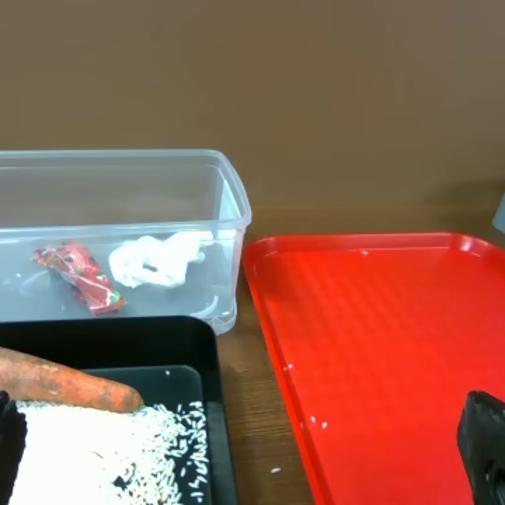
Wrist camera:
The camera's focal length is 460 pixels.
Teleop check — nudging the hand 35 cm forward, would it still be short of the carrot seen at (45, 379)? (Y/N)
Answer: N.
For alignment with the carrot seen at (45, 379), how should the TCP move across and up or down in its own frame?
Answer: Left 12.9 cm / down 13.3 cm.
